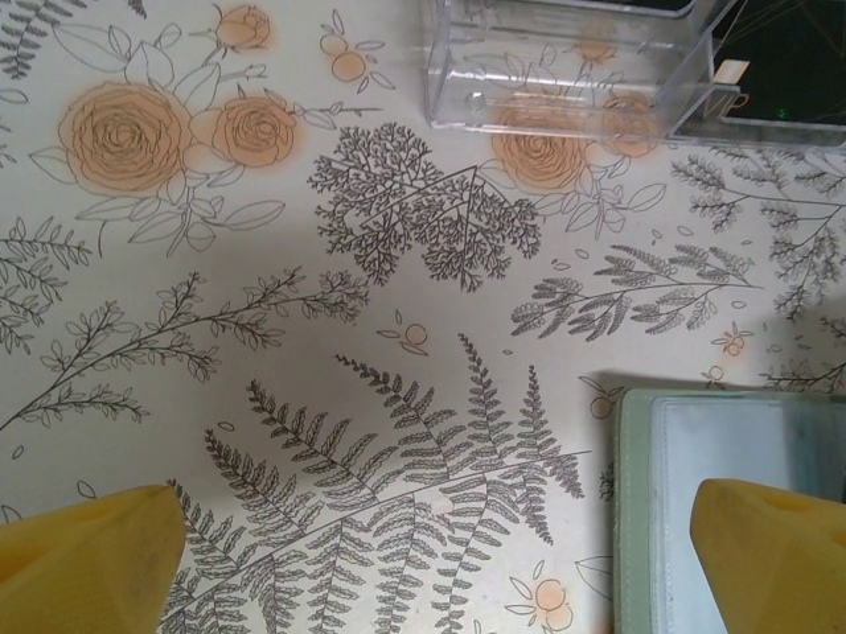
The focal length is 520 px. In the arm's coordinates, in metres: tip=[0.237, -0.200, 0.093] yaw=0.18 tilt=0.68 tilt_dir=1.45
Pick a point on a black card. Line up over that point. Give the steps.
Black card: at (787, 66)
Where the gripper would land: (381, 467)
Error right in the image ≈ 0.148 m
Error up in the image ≈ 0.143 m
Image right, in the arm's axes = (cos(yaw), sin(yaw)) = (cos(0.18), sin(0.18)) = (0.984, 0.179)
Image up, in the arm's axes = (-sin(yaw), cos(yaw)) = (-0.179, 0.984)
Move = error right × image right + error up × image up = 0.148 × (0.984, 0.179) + 0.143 × (-0.179, 0.984) = (0.120, 0.167) m
New position = tip + move = (0.237, -0.200) + (0.120, 0.167) = (0.357, -0.033) m
Distance to move = √(0.120² + 0.167²) = 0.206 m
Lined up already (within 0.02 m)? 0.206 ≥ 0.02, so no
